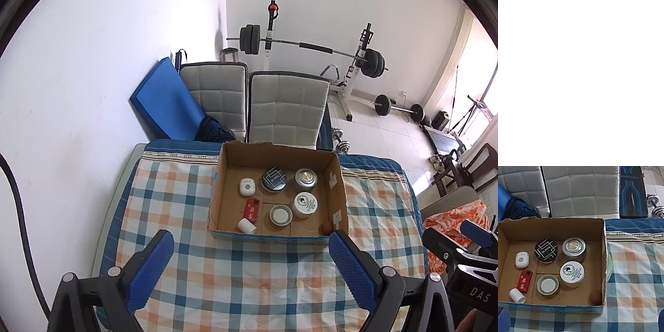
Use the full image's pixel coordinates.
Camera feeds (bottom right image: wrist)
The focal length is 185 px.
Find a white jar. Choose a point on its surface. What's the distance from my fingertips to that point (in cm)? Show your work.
Where the fingertips would meet: at (585, 306), depth ≈ 12.9 cm
White jar: at (572, 272), depth ≈ 51.4 cm
Ahead = object depth - fingertip depth = 51.4 - 12.9 = 38.5 cm
Right of the fingertips ≈ -3.2 cm
Down from the fingertips ≈ 1.0 cm
Straight-line distance = sqrt(ahead^2 + right^2 + down^2) = sqrt(38.5^2 + (-3.2)^2 + 1.0^2) = 38.6 cm
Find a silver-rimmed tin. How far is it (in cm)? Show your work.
Pixel: (548, 284)
Edges: (536, 287), (558, 282)
Span in pixels = sqrt((558 - 536)^2 + (287 - 282)^2) = 23 px
Real span ≈ 6.7 cm
Depth = focal length * real span / span in pixels = 185 * 6.7 / 23 = 53.9 cm
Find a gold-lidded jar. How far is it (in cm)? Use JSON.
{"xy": [574, 247], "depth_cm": 53.3}
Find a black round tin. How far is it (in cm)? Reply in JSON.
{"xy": [545, 250], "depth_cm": 57.0}
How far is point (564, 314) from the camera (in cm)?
49.5
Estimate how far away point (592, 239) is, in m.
0.60
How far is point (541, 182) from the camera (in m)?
0.98
